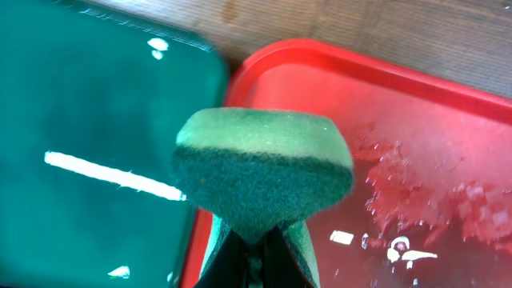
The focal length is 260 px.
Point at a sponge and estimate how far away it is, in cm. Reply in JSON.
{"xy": [262, 161], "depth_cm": 7.1}
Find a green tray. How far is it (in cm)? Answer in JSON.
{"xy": [100, 101], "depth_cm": 18.2}
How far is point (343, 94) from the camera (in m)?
0.182
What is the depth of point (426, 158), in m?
0.199
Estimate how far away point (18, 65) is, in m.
0.174
